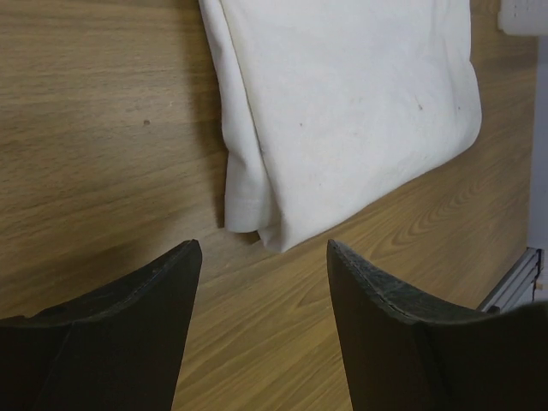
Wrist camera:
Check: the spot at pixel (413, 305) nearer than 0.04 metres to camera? No
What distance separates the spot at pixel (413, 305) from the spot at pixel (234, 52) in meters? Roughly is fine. 0.15
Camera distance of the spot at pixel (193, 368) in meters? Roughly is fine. 0.20
